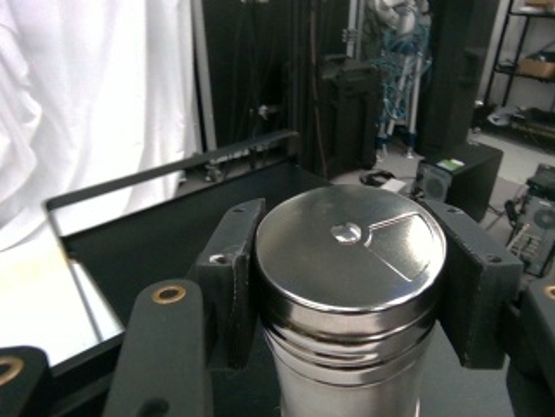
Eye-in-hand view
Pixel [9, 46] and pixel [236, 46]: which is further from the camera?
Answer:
pixel [236, 46]
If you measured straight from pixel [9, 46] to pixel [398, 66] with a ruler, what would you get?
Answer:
about 5.7 ft
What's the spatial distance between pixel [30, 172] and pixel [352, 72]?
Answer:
about 4.7 ft
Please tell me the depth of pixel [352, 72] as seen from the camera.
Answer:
about 6.0 ft
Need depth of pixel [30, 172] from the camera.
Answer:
about 4.8 ft
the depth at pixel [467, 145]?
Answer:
about 5.4 ft
